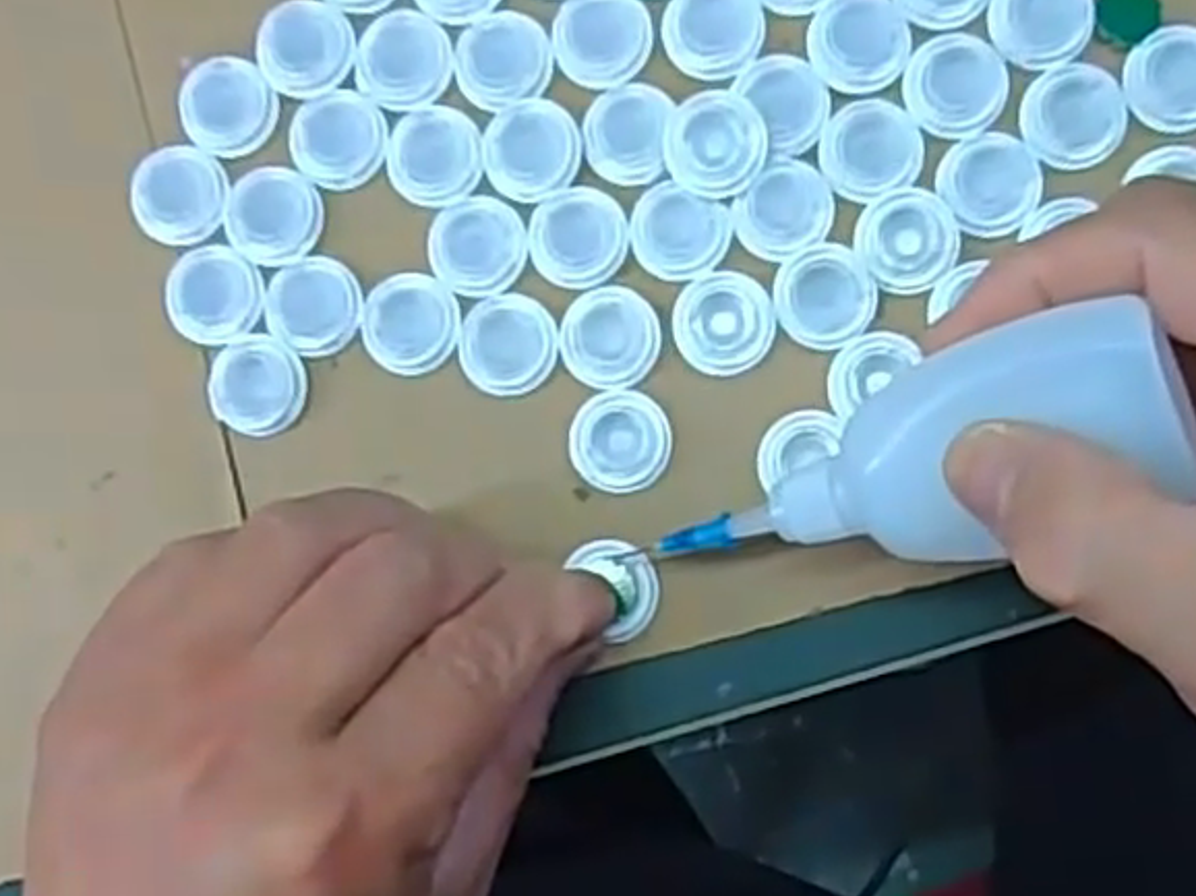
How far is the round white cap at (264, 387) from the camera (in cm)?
32.1
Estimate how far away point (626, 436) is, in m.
0.314
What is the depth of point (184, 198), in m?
0.320
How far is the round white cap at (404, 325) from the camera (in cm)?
31.8
